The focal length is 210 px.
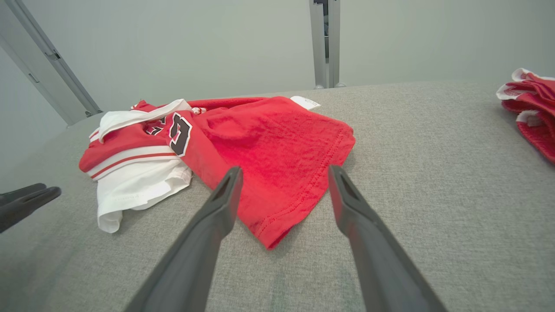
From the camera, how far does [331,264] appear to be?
15.9 centimetres

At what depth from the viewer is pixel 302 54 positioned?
2.151ft

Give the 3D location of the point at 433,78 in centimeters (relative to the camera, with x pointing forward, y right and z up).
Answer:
(62.4, 46.6, 22.7)

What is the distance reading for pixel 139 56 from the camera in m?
0.75

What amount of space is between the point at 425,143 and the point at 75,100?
124.9cm

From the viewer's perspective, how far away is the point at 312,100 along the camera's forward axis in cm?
36.1

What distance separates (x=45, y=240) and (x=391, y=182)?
381mm

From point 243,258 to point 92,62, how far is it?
1.02 meters

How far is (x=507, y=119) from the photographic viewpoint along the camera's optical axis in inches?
9.66

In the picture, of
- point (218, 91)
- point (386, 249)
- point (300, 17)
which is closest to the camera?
point (386, 249)

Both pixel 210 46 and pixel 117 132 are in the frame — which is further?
pixel 210 46

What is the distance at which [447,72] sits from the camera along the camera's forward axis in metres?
0.60

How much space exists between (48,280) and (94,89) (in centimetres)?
96.9

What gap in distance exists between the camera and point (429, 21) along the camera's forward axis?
53.5cm

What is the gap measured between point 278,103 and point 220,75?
58.4 centimetres

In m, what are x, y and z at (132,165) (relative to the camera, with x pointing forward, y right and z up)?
(0.263, -0.179, -0.014)

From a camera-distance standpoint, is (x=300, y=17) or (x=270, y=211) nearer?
(x=270, y=211)

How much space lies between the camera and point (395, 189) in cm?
19.6

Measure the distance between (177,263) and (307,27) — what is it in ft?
2.24

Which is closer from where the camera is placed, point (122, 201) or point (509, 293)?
point (509, 293)

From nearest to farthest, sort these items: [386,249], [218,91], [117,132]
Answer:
[386,249], [117,132], [218,91]

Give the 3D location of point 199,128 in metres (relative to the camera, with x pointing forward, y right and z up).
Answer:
(0.234, -0.085, 0.028)

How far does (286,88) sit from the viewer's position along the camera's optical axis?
73.2 cm
